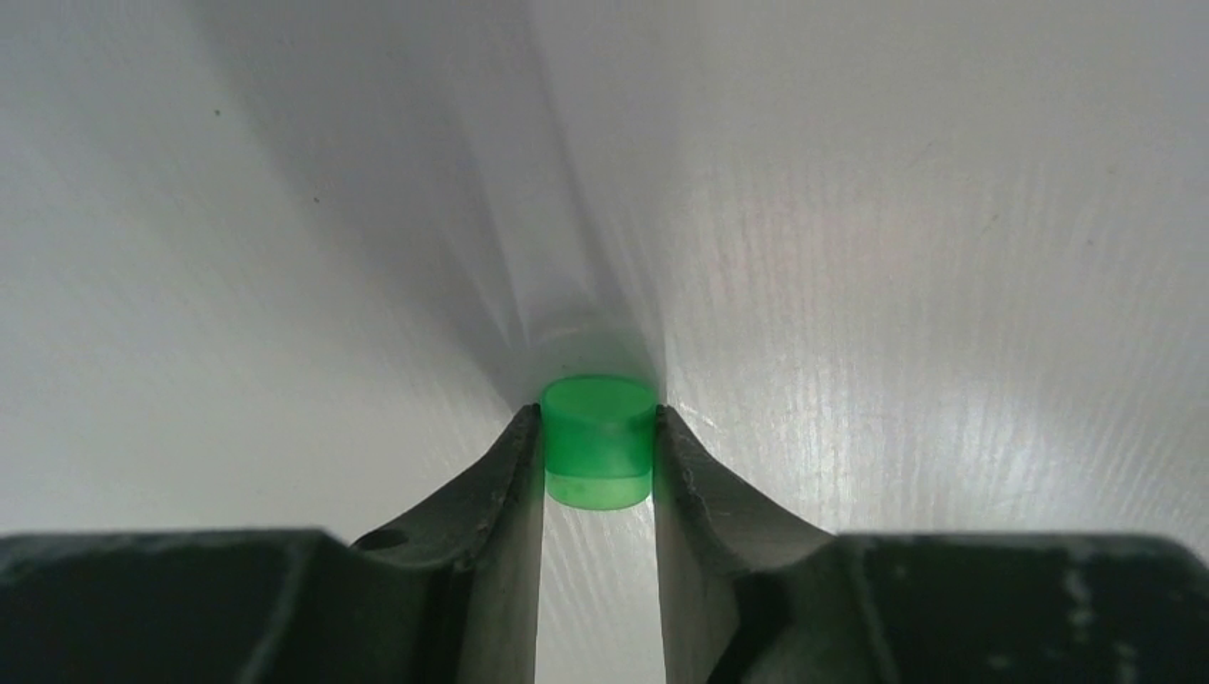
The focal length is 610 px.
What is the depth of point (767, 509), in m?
0.085
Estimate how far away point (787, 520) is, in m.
0.080
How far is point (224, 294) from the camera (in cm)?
12.7
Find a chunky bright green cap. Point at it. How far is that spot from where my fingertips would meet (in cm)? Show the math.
Where the fingertips would meet: at (601, 417), depth ~ 14.9 cm
Chunky bright green cap: at (598, 406), depth ~ 13.8 cm
Ahead = object depth - fingertip depth = 13.8 - 14.9 = -1.1 cm
Right of the fingertips ~ -0.1 cm
Down from the fingertips ~ -0.4 cm
Straight-line distance = sqrt(ahead**2 + right**2 + down**2) = sqrt((-1.1)**2 + (-0.1)**2 + (-0.4)**2) = 1.2 cm
